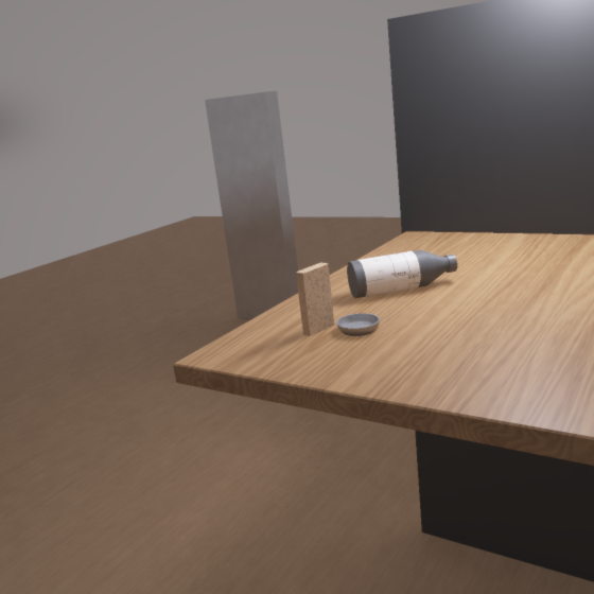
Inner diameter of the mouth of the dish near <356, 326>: 5.8 centimetres
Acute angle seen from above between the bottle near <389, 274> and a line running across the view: 11°
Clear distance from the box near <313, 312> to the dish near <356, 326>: 1.5 centimetres
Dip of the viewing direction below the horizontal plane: 17°
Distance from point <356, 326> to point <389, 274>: 14.7 centimetres
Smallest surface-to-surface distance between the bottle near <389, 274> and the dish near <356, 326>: 9.2 centimetres
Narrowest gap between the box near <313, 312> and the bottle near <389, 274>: 9.7 centimetres
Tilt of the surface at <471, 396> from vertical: 90°
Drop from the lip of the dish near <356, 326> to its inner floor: 1.1 centimetres
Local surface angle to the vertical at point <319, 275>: 0°
